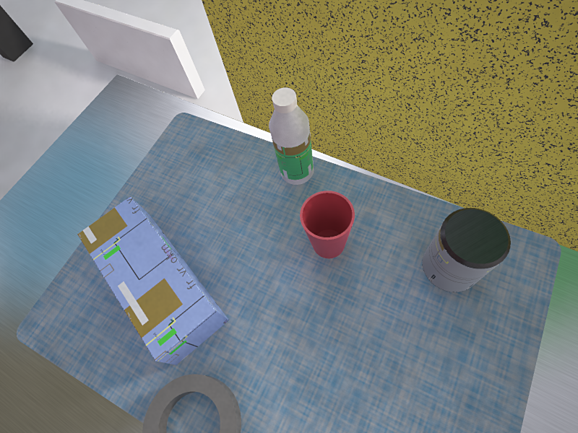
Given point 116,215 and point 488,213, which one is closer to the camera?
point 488,213

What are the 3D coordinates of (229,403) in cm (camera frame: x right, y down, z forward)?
(-7.2, 22.5, 45.1)

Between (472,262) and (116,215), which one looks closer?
(472,262)

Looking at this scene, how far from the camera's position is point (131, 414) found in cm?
48.0

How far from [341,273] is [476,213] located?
192 millimetres

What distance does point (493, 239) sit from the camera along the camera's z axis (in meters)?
0.413

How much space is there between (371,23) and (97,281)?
66.9cm

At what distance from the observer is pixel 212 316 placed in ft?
1.527

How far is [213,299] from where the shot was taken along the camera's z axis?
1.736 feet

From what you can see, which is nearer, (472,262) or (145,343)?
(472,262)

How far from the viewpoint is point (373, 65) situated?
2.641 ft

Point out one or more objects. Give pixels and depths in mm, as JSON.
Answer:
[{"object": "box", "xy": [152, 282], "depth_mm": 485}, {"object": "cup", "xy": [327, 222], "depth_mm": 539}, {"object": "can", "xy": [465, 249], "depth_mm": 411}, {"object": "bottle", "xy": [291, 138], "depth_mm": 494}]

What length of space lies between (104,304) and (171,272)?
145 millimetres

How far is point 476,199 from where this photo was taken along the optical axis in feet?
3.324

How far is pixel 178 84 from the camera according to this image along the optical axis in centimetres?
153.2

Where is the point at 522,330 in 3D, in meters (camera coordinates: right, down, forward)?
(0.294, 0.143, 0.470)

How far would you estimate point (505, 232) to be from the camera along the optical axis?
16.31 inches

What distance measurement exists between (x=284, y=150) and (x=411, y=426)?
379mm
